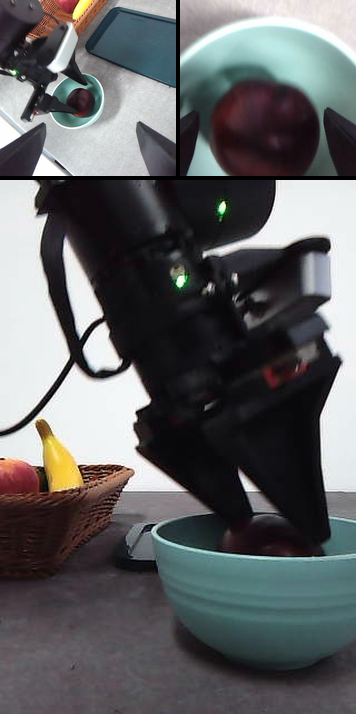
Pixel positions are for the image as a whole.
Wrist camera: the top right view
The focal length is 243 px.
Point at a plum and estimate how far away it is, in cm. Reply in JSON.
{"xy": [266, 130], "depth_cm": 11.7}
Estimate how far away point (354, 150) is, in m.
0.089
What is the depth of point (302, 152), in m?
0.119
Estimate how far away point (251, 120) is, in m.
0.119
